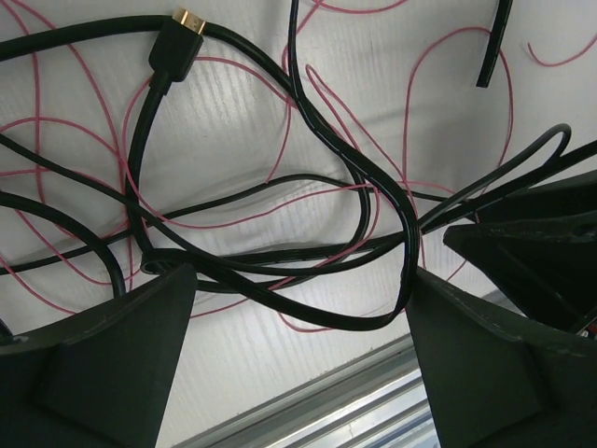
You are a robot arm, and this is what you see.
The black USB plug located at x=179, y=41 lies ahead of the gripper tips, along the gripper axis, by 6.5 cm.
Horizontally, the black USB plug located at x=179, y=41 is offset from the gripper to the left.
